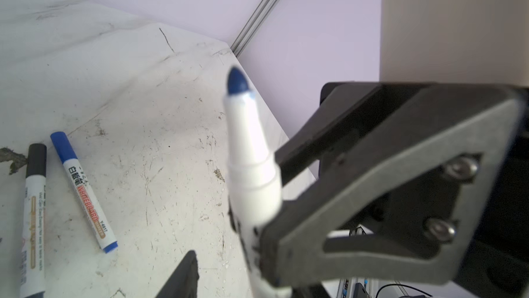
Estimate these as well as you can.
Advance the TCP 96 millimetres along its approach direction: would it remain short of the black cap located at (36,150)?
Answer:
Yes
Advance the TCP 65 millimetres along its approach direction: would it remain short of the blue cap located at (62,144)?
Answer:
Yes
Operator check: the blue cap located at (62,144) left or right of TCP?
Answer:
For the blue cap located at (62,144), it's left.
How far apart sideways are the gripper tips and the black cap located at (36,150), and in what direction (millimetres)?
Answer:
Something like 212 millimetres to the left.
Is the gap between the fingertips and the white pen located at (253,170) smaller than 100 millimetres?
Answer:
Yes
